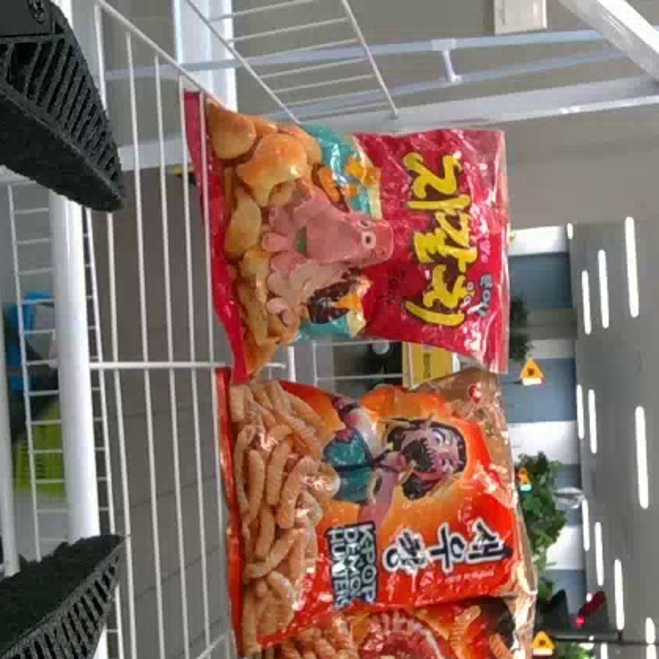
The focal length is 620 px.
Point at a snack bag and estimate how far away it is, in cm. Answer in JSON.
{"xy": [349, 235], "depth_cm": 36.9}
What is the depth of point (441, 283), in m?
0.399
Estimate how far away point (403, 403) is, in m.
0.424
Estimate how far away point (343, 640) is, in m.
0.400
